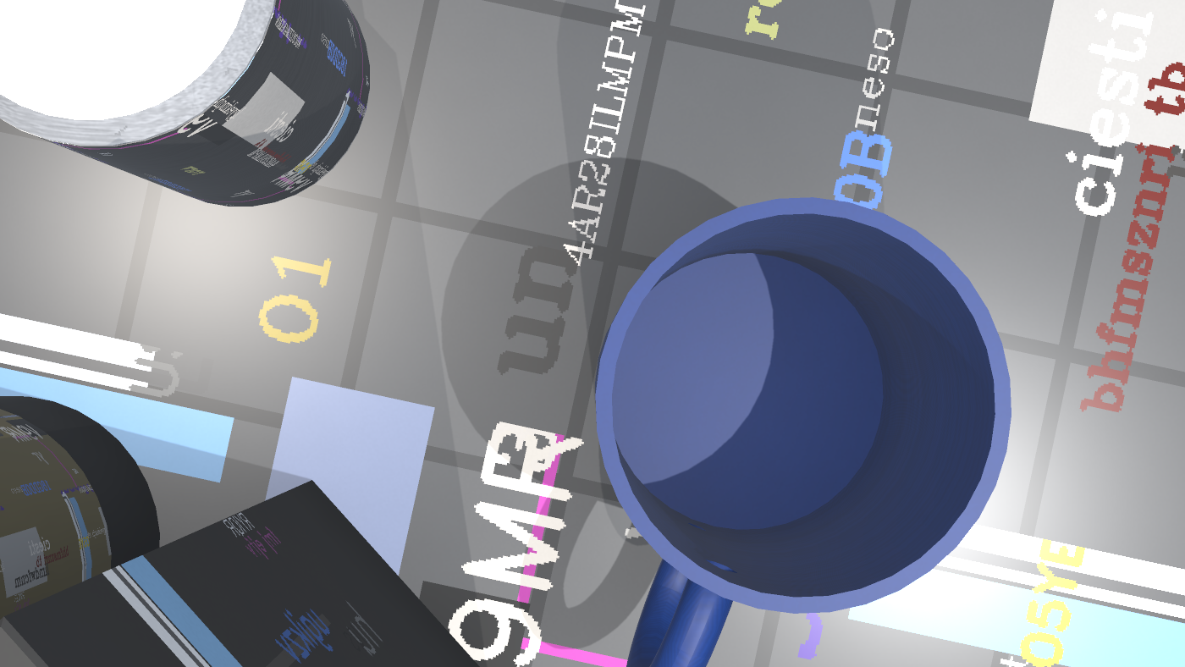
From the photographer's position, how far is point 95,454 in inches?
14.56

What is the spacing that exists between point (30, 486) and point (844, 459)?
0.637ft

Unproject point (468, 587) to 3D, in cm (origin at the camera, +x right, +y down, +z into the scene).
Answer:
(-3.2, 6.5, 39.3)

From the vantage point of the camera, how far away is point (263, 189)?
0.366m

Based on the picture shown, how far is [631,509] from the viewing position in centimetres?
28.1

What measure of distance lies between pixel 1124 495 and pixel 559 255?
6.22 inches

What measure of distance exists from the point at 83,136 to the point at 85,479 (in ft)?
0.349

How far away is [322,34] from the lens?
1.058 feet

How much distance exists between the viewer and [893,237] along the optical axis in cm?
28.2

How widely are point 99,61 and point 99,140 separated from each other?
1.4 cm

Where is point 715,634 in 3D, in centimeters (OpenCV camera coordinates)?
(2.4, 5.8, 29.6)

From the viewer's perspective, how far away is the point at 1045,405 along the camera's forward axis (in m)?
0.394

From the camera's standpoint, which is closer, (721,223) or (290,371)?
(721,223)

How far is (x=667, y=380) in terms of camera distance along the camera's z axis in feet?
1.279

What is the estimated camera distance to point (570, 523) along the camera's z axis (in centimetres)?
39.3

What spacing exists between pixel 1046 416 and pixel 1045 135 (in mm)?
72

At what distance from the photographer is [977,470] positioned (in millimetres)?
285

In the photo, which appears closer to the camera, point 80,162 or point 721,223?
point 721,223

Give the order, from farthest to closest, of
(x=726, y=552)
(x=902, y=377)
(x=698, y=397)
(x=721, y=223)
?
(x=698, y=397) > (x=902, y=377) > (x=726, y=552) > (x=721, y=223)

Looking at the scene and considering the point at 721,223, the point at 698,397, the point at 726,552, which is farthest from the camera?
the point at 698,397

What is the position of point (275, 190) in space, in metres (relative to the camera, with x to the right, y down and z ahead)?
(-0.077, -0.035, 0.373)

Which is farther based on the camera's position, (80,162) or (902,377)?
(80,162)
